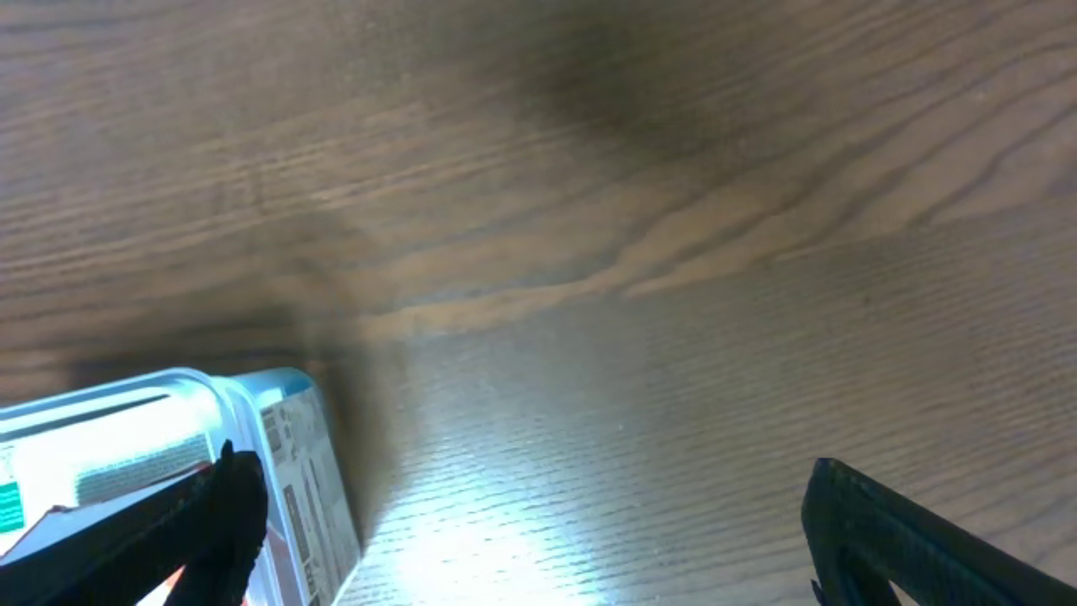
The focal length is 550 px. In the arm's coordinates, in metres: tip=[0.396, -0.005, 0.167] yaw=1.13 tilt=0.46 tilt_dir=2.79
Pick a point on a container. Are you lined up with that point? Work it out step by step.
Container: pixel (95, 440)
Spot straight below the gripper: (550, 383)
Error right in the picture: about -0.182 m
Error up in the picture: about -0.018 m
Picture right, in the arm's axes = (cos(yaw), sin(yaw)) = (cos(1.13), sin(1.13)) = (0.427, 0.904)
Picture up, in the arm's axes = (-sin(yaw), cos(yaw)) = (-0.904, 0.427)
Move = error right * picture right + error up * picture up = -0.182 * (0.427, 0.904) + (-0.018) * (-0.904, 0.427) = (-0.061, -0.172) m
New position = tip + move = (0.396, -0.005) + (-0.061, -0.172) = (0.335, -0.177) m
Distance to move = sqrt((-0.061)^2 + (-0.172)^2) = 0.182 m
Lined up (within 0.02 m)? 0.182 >= 0.02, so no
